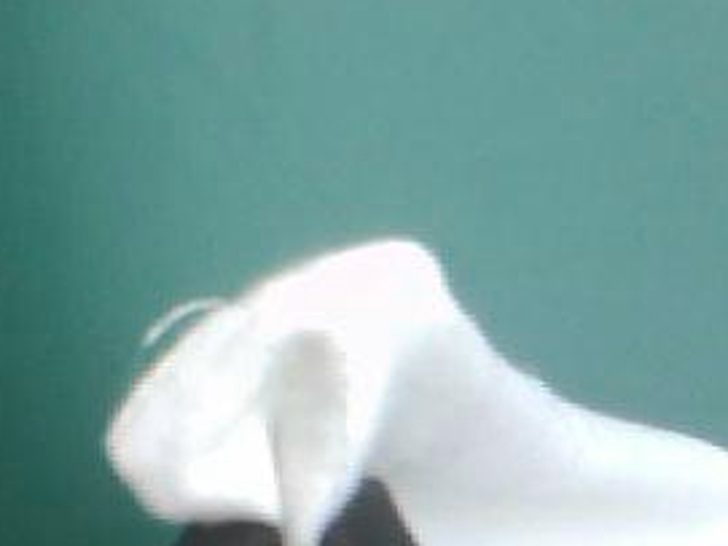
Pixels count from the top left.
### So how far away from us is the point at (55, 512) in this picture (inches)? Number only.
13.9

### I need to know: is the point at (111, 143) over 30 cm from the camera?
yep

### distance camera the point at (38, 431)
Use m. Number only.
0.354

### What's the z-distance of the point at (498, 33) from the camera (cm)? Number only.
38.7

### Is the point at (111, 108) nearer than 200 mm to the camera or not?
nope

